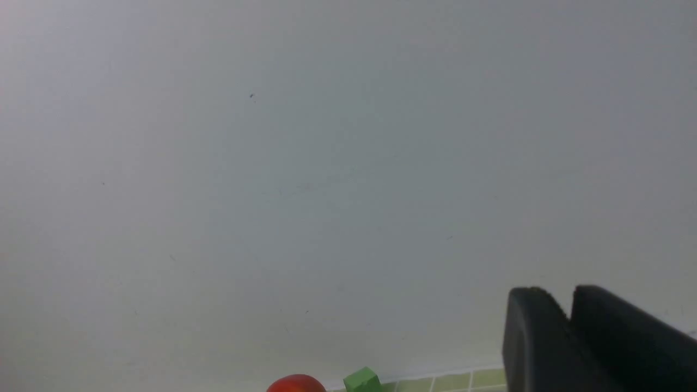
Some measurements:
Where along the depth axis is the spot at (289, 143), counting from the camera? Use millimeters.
573 millimeters.
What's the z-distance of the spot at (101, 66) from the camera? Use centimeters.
60.7 centimeters.
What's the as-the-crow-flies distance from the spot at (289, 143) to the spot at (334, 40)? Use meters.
0.127 meters.
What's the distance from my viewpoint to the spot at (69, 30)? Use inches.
23.7 inches.
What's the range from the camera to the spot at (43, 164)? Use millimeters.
685 millimeters.
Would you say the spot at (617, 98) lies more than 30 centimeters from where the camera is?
Yes.
